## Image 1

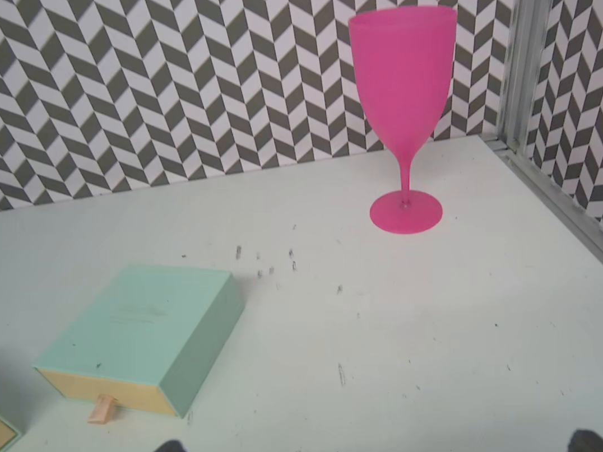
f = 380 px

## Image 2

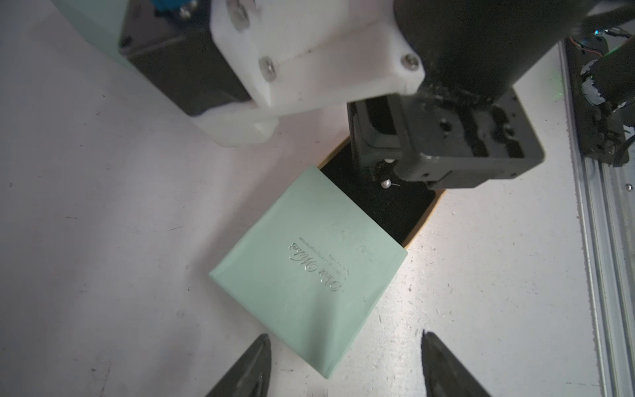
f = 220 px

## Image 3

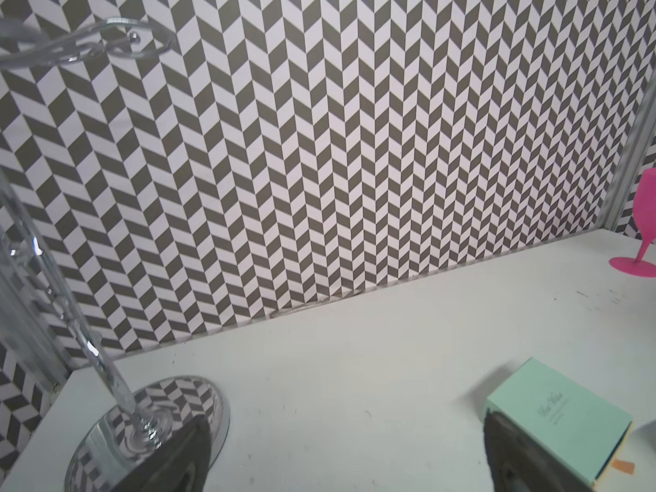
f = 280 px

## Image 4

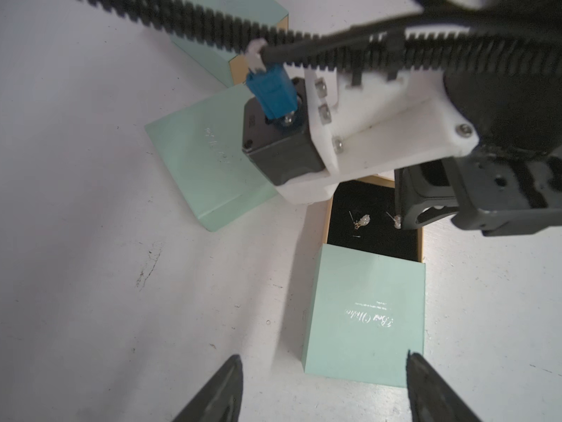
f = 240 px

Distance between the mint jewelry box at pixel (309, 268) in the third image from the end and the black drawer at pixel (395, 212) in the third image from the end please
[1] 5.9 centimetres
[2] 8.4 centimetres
2
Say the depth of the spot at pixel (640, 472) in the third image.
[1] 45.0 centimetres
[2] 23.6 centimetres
2
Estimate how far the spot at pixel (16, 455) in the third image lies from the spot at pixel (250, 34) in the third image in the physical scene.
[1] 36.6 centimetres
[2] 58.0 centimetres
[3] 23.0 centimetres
2
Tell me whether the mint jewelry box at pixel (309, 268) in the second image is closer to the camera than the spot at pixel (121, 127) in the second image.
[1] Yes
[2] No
1
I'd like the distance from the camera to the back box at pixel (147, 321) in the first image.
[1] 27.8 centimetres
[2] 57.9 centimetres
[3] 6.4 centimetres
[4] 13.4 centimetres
1
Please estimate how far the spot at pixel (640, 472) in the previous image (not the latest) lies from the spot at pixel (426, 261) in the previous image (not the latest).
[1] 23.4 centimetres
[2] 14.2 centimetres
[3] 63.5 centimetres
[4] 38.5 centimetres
4
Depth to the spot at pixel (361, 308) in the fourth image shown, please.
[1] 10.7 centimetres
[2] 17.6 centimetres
2
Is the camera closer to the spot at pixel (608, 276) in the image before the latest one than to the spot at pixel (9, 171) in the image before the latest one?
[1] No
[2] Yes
1
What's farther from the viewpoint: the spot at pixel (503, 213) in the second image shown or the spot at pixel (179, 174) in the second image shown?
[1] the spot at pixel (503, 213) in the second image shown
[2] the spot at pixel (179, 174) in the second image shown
1
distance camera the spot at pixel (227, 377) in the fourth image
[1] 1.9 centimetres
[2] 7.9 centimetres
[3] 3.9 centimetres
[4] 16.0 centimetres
2
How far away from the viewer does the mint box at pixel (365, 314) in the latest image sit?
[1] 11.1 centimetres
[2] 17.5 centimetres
2
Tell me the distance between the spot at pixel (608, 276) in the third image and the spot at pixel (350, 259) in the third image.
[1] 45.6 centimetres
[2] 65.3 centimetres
1
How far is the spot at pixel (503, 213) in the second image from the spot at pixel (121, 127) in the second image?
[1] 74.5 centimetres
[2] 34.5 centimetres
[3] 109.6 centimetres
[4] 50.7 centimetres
2
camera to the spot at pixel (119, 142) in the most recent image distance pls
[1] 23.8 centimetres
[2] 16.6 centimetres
1
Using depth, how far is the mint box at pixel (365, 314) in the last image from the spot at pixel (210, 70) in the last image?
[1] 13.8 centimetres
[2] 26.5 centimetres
2
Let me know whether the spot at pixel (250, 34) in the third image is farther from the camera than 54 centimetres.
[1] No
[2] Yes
1
